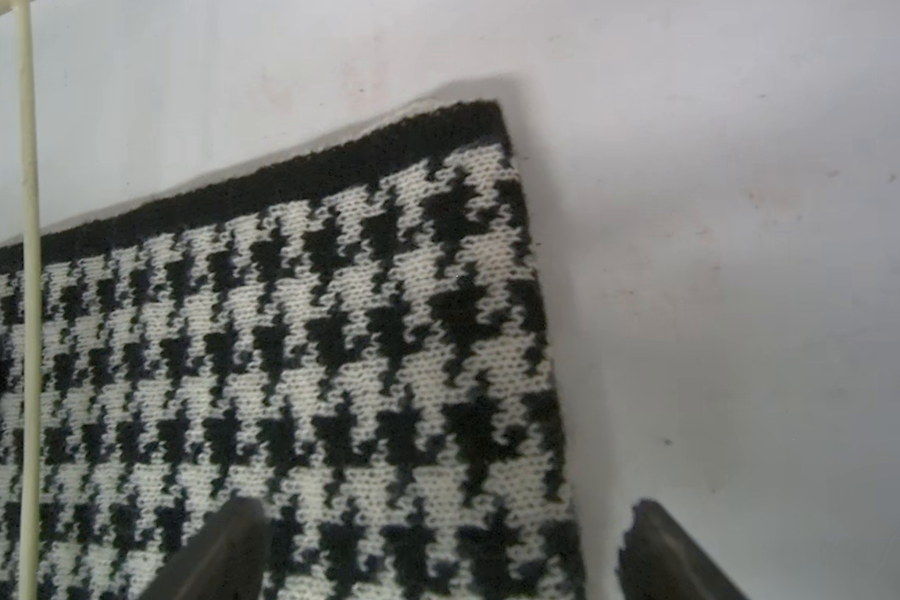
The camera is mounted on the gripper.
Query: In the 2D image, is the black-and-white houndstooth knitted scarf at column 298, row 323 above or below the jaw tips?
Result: above
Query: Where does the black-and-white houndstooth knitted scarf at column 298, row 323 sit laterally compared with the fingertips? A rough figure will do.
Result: 4 centimeters to the left
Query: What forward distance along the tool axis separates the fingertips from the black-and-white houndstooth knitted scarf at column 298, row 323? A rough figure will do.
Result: 7 centimeters
